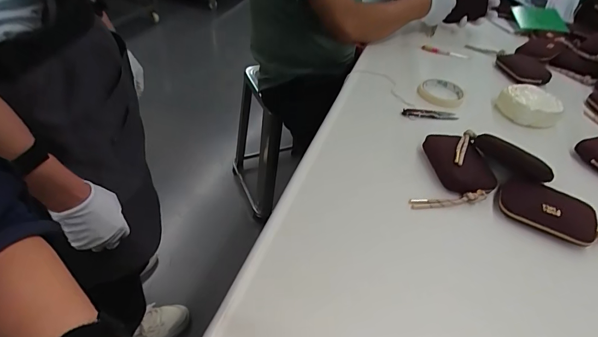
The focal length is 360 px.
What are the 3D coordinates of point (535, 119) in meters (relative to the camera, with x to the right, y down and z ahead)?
(0.439, -0.091, 0.674)

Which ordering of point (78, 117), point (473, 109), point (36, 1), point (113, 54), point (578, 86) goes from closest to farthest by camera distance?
point (36, 1)
point (78, 117)
point (113, 54)
point (473, 109)
point (578, 86)

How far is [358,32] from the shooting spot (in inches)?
34.77

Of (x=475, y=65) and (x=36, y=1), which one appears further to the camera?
(x=475, y=65)

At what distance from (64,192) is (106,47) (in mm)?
244

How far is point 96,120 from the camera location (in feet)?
1.71

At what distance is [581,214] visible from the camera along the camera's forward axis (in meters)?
0.48

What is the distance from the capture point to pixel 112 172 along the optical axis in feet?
2.00

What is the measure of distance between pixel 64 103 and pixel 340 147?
38.9cm

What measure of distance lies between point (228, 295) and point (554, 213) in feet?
1.39

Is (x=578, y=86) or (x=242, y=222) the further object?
(x=242, y=222)

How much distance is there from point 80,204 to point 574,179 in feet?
2.47

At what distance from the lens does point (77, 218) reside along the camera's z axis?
509 mm

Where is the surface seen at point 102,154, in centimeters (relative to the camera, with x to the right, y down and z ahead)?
(-31.4, -2.3, 58.1)

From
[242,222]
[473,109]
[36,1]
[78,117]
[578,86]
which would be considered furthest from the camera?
[242,222]

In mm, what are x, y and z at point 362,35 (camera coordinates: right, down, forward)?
(156, -326, 891)

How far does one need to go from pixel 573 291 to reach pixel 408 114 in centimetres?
36.0

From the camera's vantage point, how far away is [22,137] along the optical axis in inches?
16.84

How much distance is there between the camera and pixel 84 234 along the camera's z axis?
53.2cm

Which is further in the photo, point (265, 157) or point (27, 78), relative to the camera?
point (265, 157)

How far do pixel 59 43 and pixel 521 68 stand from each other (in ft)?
3.03

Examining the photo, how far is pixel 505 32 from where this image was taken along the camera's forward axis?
102.7cm

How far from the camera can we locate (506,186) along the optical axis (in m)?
0.52
